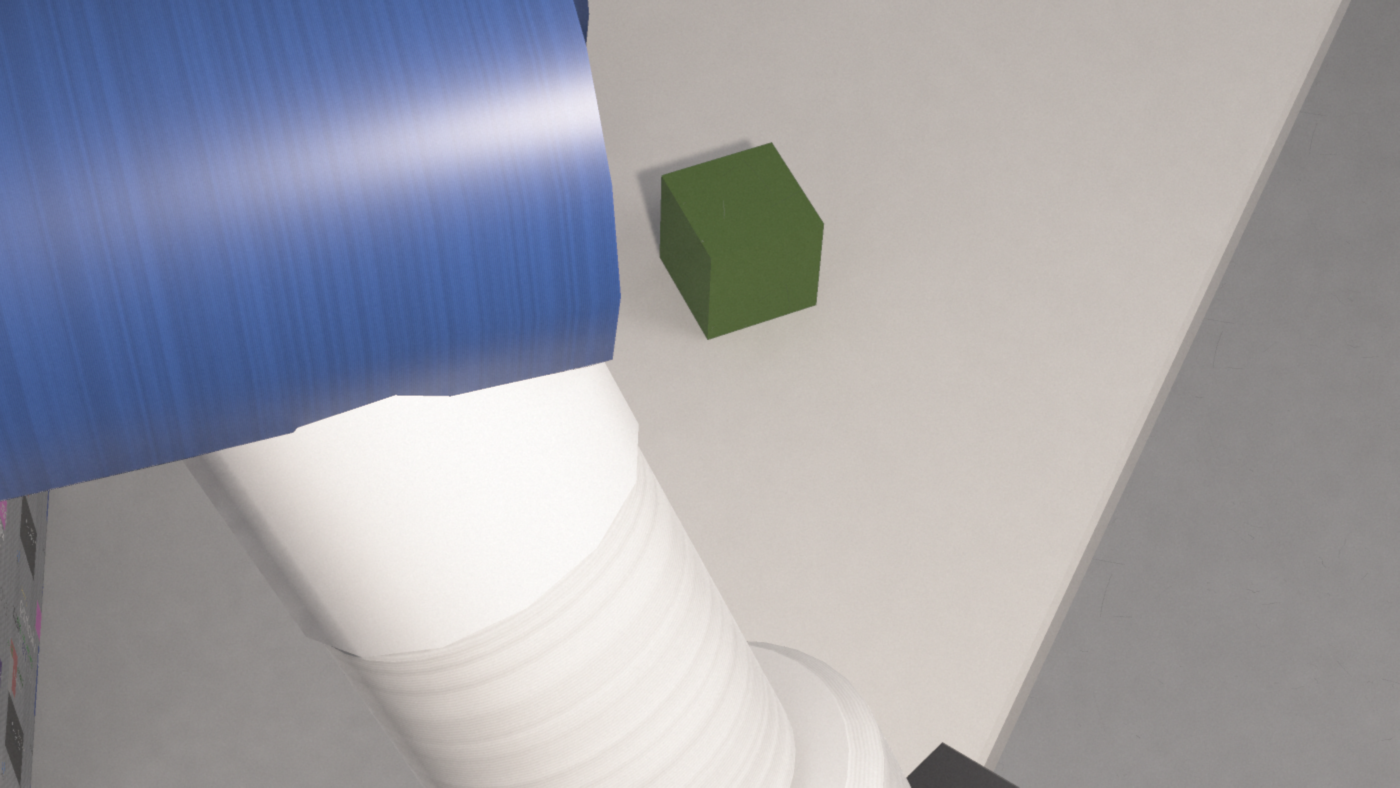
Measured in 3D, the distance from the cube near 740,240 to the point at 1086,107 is 153 mm.
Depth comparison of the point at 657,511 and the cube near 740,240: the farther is the cube near 740,240.
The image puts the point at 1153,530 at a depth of 1626 mm.
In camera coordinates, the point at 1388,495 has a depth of 1649 mm.
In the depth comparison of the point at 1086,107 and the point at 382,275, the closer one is the point at 382,275.
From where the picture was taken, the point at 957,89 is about 821 mm away.
